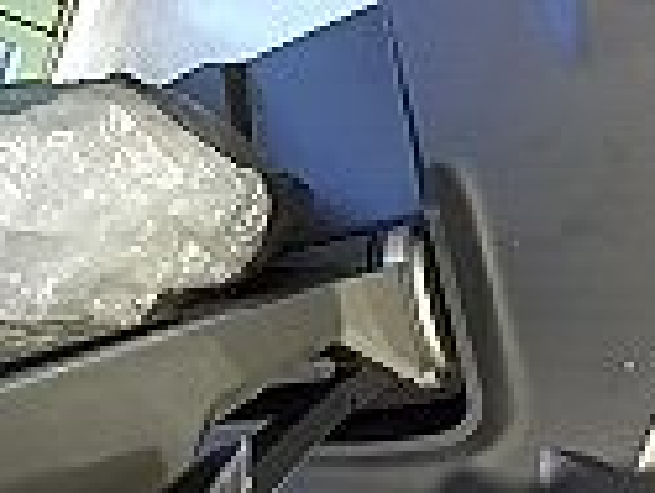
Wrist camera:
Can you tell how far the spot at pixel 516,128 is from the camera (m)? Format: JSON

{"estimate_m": 0.375}

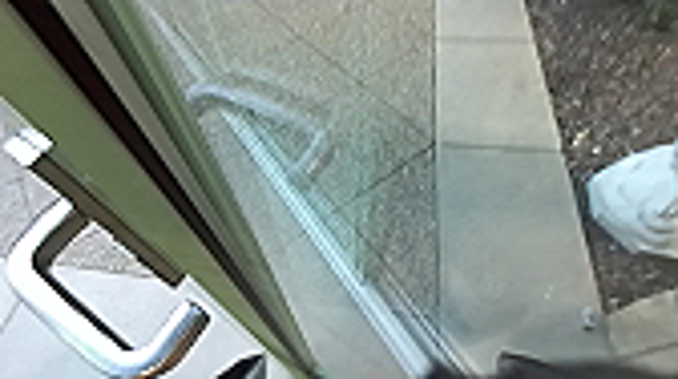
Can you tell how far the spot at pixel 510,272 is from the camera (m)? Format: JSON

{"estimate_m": 1.160}

